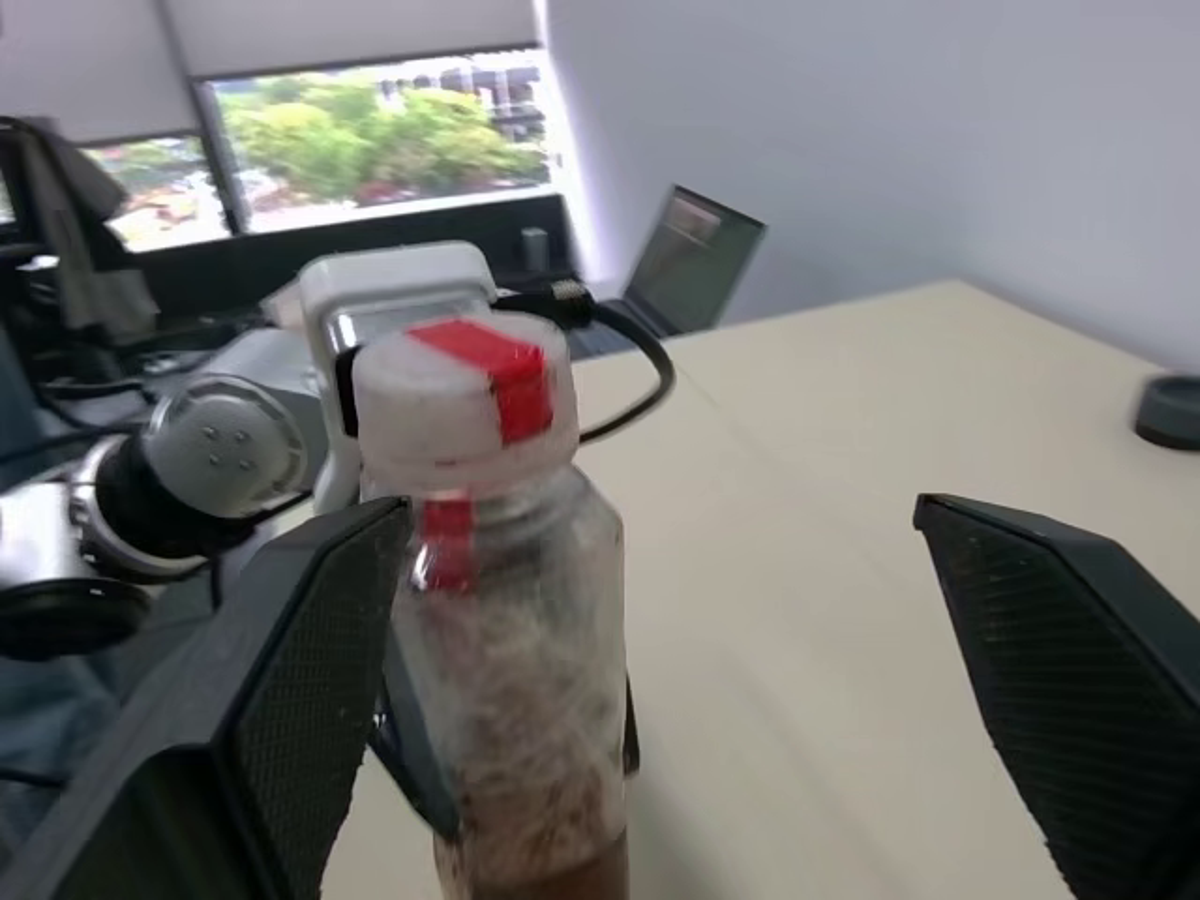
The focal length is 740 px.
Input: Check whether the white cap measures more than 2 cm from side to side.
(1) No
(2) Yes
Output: (2)
